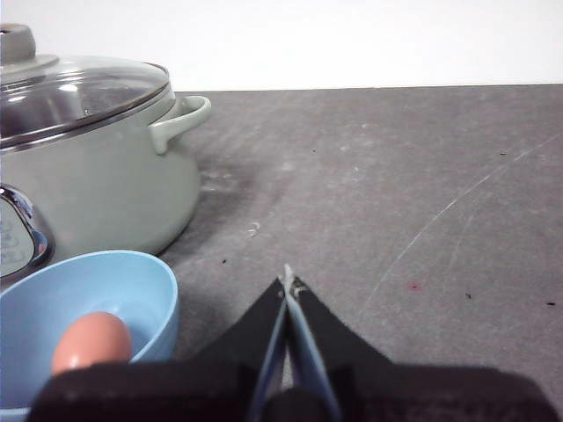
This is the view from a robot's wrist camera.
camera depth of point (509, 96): 0.633 m
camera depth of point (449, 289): 0.297 m
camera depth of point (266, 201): 0.431 m
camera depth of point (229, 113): 0.695 m
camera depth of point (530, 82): 0.666 m
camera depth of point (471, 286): 0.297 m
